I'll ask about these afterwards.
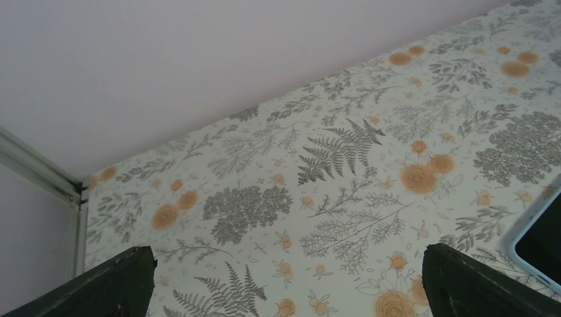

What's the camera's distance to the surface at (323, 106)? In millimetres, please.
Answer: Roughly 499 millimetres
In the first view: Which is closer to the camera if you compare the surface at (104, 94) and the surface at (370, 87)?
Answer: The surface at (104, 94)
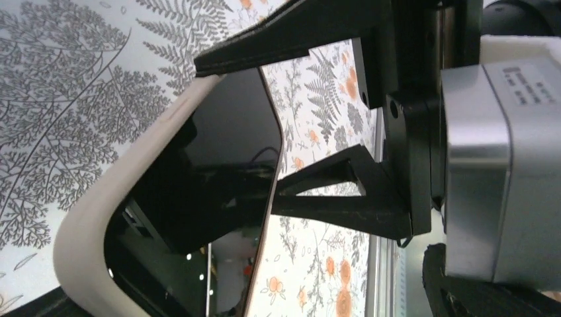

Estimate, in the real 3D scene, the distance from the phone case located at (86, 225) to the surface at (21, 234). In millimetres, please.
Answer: Roughly 121 millimetres
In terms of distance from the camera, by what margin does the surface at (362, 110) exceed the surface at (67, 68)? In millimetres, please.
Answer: Roughly 374 millimetres
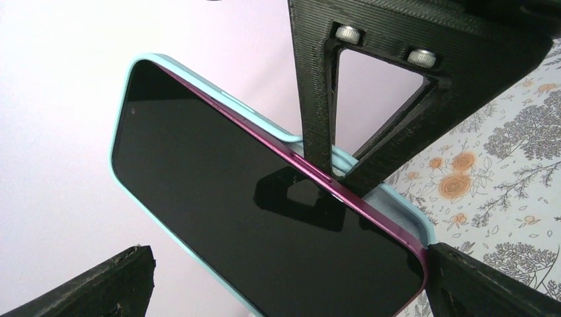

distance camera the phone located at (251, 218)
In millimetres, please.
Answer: Roughly 113 millimetres
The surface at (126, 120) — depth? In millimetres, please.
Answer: Roughly 125 millimetres
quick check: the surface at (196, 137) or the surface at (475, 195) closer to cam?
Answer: The surface at (196, 137)
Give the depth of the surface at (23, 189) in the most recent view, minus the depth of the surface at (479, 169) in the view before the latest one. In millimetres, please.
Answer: 295 millimetres
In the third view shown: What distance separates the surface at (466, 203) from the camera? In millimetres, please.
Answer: Roughly 348 millimetres
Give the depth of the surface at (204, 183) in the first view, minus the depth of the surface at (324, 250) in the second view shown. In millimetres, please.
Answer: 96 millimetres
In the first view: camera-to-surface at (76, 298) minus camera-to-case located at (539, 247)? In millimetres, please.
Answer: Roughly -238 millimetres
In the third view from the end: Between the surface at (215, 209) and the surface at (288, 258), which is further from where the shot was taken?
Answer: The surface at (215, 209)
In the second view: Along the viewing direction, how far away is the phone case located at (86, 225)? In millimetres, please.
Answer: Roughly 61 millimetres
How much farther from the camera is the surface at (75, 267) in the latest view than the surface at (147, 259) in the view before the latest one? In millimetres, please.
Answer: 308 millimetres
